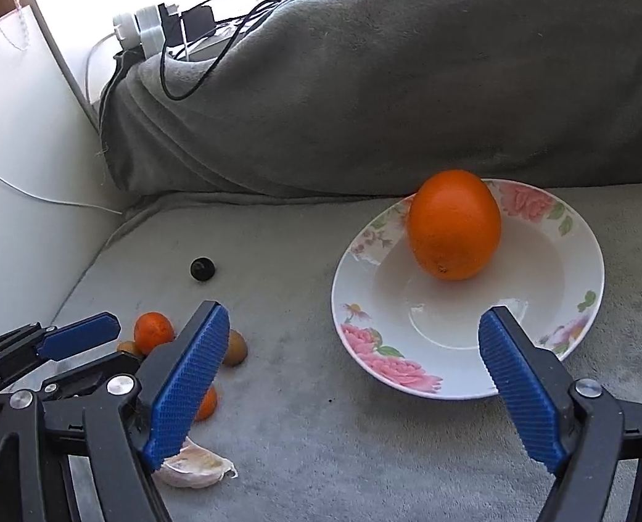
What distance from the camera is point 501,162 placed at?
28.8 centimetres

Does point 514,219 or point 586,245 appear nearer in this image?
point 586,245

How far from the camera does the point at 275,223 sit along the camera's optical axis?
0.397m

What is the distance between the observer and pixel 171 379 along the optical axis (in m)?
0.082

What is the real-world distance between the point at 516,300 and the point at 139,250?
44.5cm

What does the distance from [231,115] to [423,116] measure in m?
0.177

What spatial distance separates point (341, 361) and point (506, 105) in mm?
224

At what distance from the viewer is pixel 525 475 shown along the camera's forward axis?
6.12 inches

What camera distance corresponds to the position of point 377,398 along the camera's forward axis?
0.227 m

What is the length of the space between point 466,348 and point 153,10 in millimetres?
500

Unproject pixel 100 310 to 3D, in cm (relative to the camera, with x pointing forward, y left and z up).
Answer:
(41.4, 27.4, -6.9)

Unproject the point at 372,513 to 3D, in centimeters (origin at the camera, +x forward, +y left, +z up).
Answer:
(17.5, -2.4, -14.0)

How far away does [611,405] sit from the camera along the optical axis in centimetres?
6.1

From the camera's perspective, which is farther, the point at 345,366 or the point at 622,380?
the point at 345,366

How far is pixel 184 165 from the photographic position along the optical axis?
0.456m

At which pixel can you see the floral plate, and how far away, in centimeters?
(583, 251), 20.2 centimeters

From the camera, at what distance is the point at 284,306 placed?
0.313 m

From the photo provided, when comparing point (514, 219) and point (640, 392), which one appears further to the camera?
point (514, 219)
